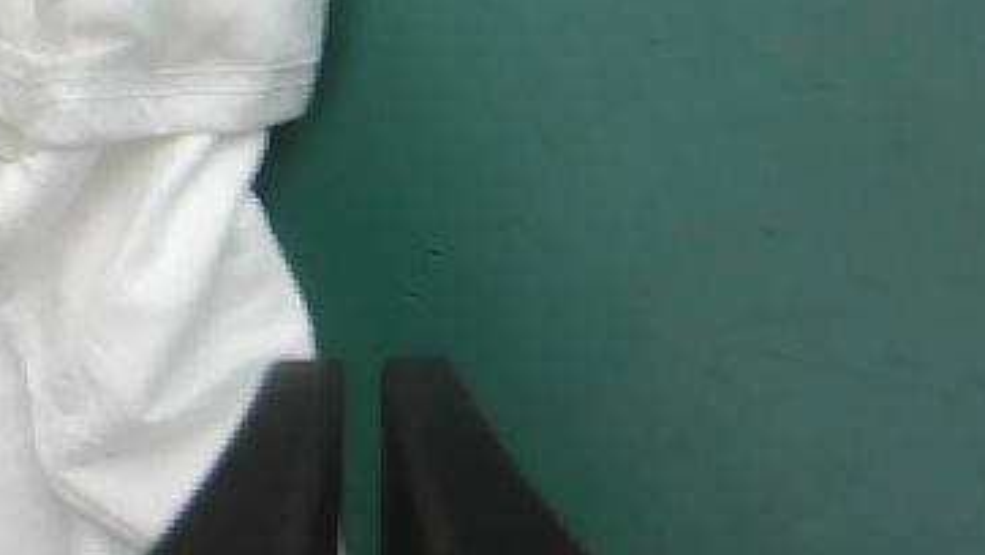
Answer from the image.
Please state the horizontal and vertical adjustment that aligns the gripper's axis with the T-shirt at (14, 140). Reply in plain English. To line the gripper up with the T-shirt at (14, 140) in its own frame, it should move 10.3 cm to the left and 8.5 cm down.
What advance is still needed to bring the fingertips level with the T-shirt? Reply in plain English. To be level with the T-shirt, the gripper must still advance 27.9 cm.
